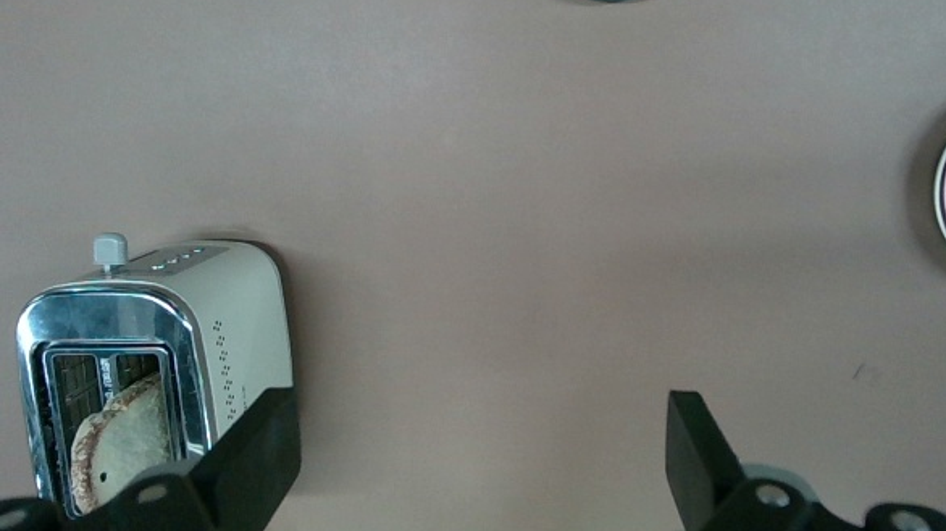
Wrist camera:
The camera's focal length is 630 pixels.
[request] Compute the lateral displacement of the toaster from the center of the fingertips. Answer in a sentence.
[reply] It comes to 25.5cm to the left.
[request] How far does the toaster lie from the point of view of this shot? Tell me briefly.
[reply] About 48.9cm from the camera.
